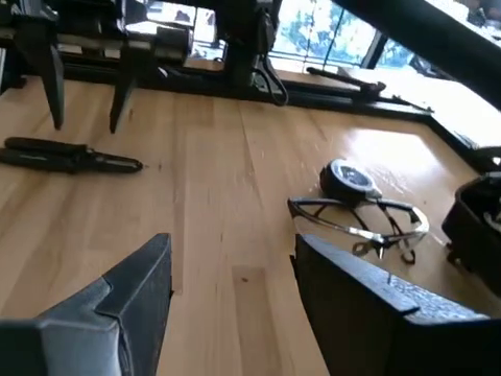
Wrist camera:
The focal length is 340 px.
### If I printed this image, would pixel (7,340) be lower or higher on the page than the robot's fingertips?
lower

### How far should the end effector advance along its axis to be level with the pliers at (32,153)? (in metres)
0.274m

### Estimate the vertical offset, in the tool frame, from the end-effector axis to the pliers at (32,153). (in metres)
0.040m down

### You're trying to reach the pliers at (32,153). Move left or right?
left

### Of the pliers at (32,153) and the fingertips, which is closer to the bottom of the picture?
the fingertips

